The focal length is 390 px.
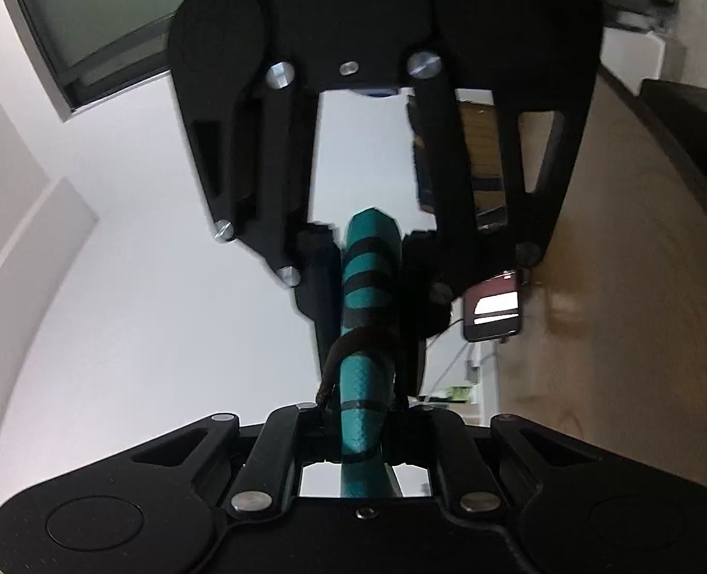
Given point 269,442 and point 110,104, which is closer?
point 269,442

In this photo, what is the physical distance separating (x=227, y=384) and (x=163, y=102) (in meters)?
0.899

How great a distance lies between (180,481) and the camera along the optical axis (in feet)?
0.203

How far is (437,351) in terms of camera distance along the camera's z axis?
86.0 cm

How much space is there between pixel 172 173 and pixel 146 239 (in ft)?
0.861

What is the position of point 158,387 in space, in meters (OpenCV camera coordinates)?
(-0.539, 0.272, 0.956)

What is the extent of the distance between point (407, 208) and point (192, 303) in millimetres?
680

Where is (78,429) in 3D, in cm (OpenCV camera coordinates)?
(-86.6, 43.6, 93.5)

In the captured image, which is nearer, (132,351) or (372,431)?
(372,431)

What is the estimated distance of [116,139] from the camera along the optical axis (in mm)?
1179

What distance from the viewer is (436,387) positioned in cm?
80.7

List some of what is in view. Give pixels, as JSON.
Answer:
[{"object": "wooden bench", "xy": [634, 285]}, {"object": "shopping bag", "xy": [364, 369]}, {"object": "phone", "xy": [494, 306]}]

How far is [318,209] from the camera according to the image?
1.164m

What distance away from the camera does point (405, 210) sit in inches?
43.13

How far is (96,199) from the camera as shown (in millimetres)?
1421

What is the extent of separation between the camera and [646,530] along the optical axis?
0.039 meters

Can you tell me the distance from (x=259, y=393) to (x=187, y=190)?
32.16 inches

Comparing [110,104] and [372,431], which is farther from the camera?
[110,104]
